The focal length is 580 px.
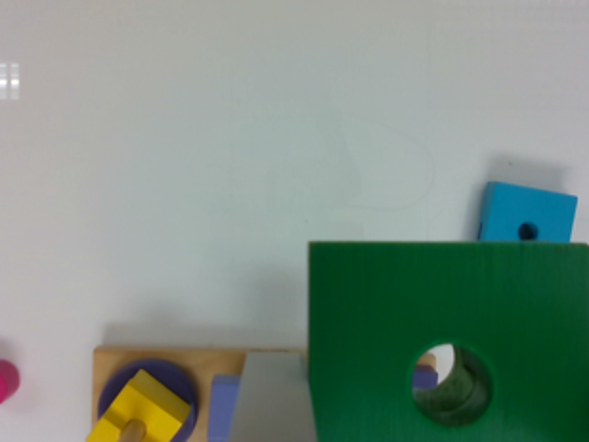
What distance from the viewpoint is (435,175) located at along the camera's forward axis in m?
0.492

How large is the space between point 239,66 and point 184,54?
0.151 feet

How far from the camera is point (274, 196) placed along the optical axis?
0.490 metres

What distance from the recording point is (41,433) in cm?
48.9

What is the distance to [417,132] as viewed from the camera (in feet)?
1.605

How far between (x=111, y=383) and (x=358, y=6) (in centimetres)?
35.8

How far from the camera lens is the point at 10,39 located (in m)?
0.475

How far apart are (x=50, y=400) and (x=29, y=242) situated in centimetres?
13.2

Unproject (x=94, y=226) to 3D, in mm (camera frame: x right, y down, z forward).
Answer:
(-165, 5, 486)

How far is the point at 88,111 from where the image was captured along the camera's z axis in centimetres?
48.1

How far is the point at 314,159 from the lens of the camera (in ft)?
1.604

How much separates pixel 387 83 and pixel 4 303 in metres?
0.363

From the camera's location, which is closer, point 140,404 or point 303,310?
point 140,404

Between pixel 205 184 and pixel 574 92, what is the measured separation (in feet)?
1.036

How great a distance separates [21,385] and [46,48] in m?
0.276

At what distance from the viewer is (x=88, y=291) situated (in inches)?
19.20

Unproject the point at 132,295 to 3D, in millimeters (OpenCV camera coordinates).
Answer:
(-134, 62, 489)

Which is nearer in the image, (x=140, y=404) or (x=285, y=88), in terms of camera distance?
(x=140, y=404)

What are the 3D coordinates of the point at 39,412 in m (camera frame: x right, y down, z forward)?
(-0.210, 0.158, 0.488)

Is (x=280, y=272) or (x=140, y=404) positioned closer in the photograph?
(x=140, y=404)

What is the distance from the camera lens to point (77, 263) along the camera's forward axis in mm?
486
